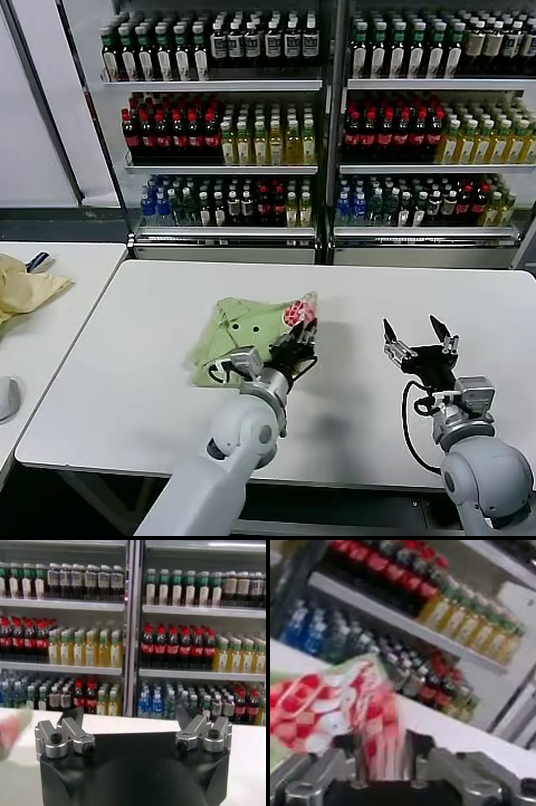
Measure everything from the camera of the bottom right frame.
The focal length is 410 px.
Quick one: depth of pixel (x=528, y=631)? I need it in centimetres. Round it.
Close to 171 cm.
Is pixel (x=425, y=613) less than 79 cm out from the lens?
No.
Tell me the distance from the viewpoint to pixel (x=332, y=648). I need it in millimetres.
I'd say 1416 mm.
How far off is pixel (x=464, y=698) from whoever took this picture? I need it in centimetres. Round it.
168 cm from the camera.
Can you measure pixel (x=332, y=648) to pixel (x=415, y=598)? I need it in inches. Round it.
About 13 in, straight-line.
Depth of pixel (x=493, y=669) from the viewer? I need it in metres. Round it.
The depth is 1.66 m.
